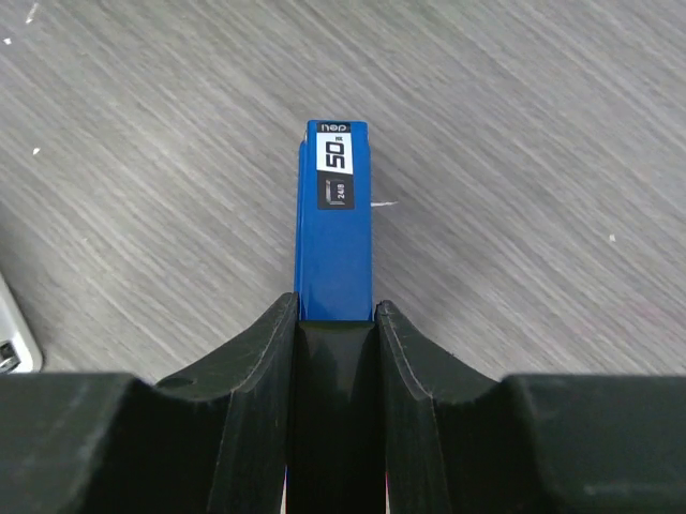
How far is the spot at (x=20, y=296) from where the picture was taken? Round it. 19 cm
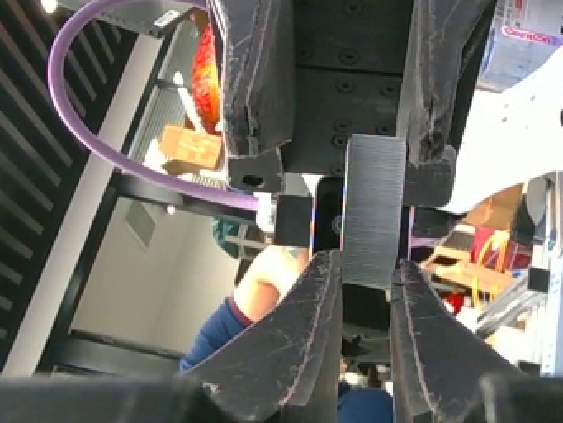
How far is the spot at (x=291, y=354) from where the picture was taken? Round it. 9 cm
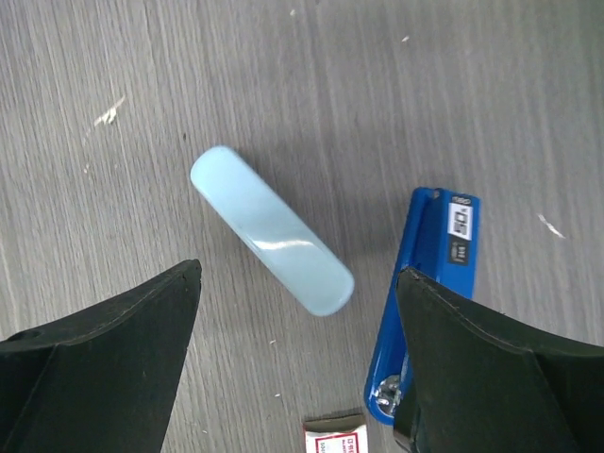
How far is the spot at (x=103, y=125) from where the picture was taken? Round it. 21 cm
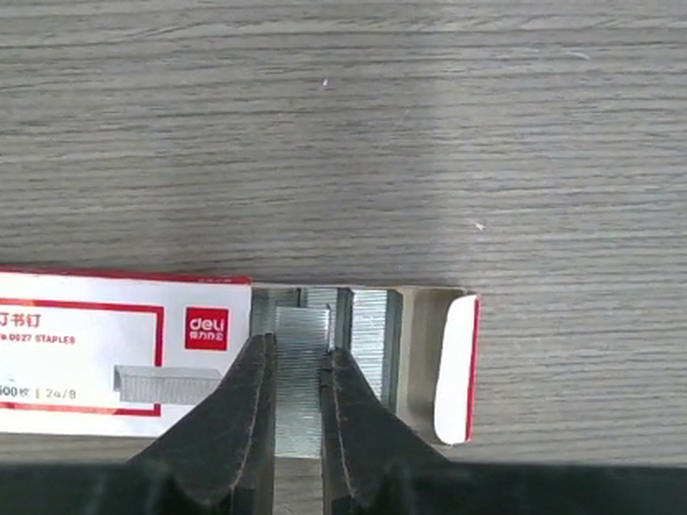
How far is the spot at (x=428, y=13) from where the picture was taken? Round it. 16 cm
